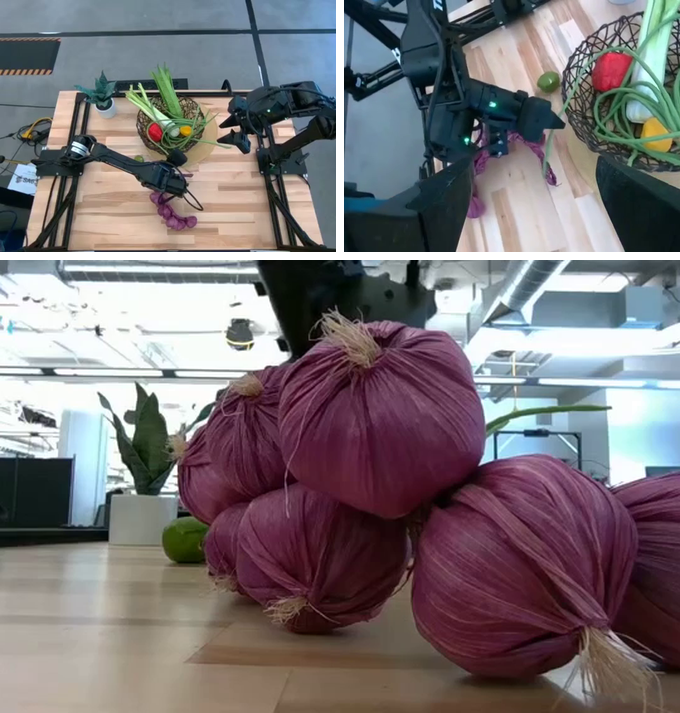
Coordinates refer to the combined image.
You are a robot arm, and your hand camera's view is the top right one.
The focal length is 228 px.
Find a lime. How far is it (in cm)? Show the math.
Location: (548, 81)
Endpoints: (541, 89), (557, 73)
Apparent span = √((557 - 541)² + (89 - 73)²) = 23 px
Physical span ≈ 5.5 cm
Distance from the camera = focal length · physical span / apparent span = 228 · 5.5 / 23 = 54.5 cm
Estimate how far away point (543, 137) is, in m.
0.527
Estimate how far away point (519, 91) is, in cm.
36.2
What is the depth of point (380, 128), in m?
2.189
